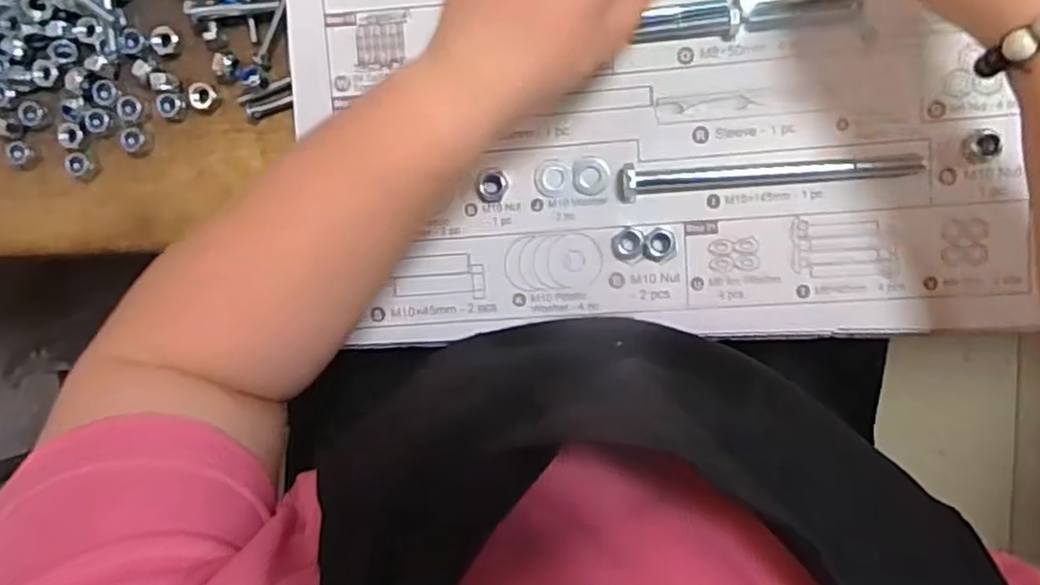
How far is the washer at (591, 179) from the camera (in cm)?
38.3
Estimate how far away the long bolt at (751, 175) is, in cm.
36.7
